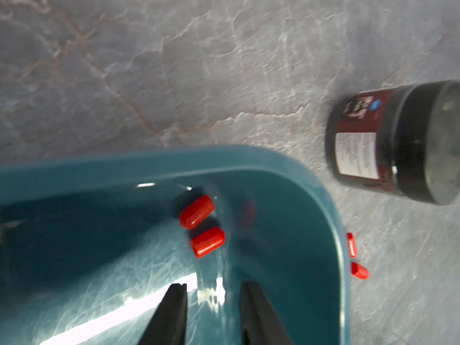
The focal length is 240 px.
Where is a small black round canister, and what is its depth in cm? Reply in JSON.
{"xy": [398, 132], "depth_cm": 13.6}
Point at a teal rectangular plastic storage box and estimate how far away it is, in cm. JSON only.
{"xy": [21, 263], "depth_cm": 9.4}
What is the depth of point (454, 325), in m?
0.352
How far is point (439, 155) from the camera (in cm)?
13.3
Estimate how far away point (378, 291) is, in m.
0.234
